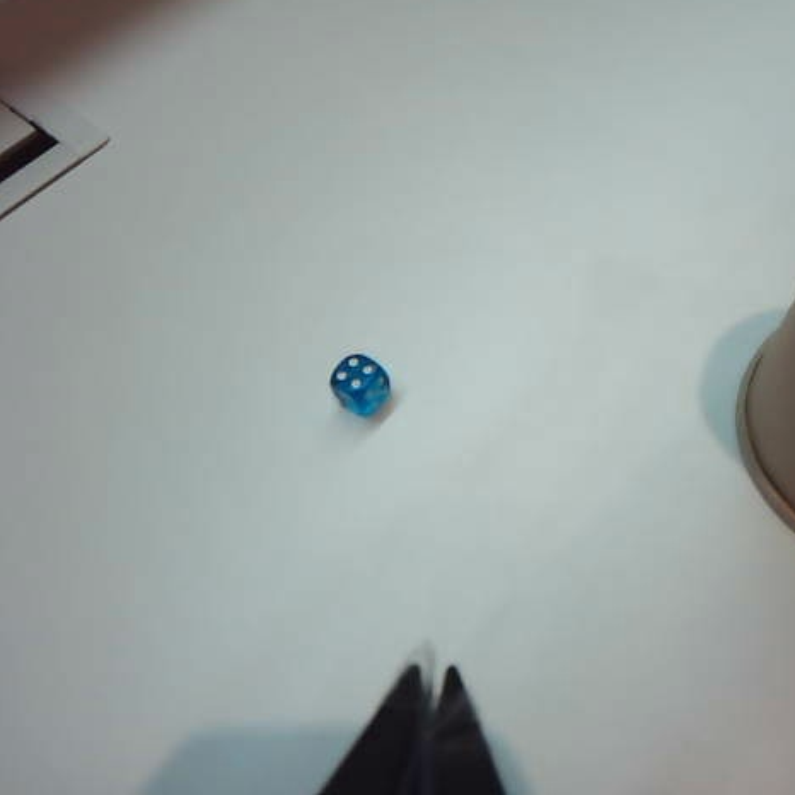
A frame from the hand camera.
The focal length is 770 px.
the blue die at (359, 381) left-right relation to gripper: left
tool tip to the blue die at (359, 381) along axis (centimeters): 11
